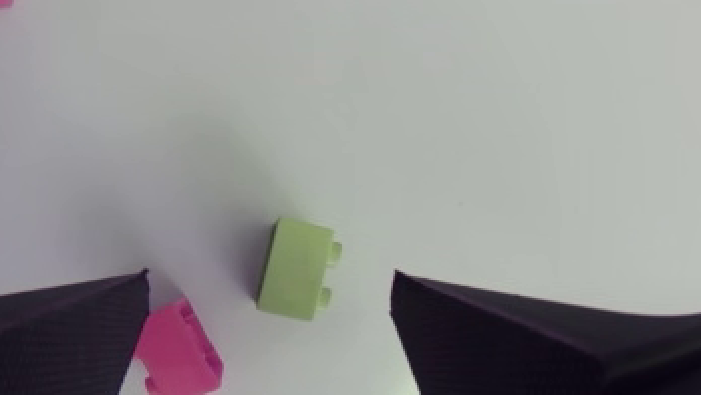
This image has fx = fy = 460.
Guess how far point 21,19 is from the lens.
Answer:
roughly 15.9 cm
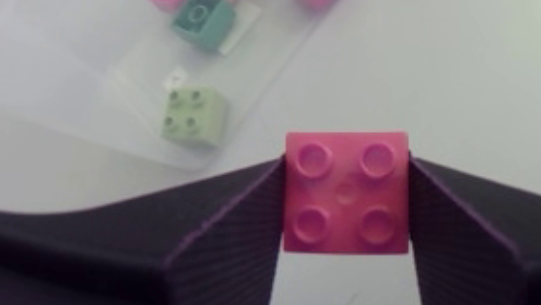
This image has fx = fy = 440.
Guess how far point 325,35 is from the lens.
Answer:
roughly 25.4 cm
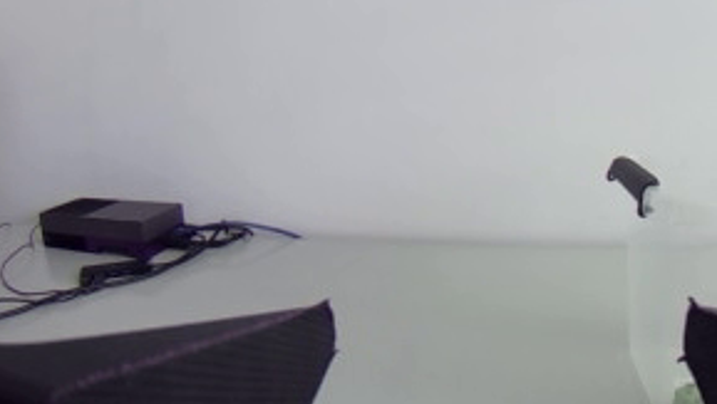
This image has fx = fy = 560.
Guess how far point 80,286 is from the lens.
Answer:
roughly 67.4 cm
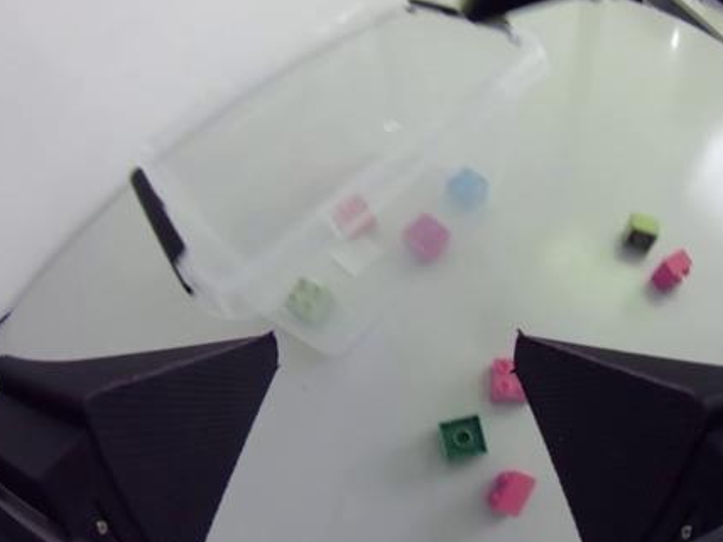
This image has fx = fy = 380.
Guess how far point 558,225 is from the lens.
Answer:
roughly 34.6 cm
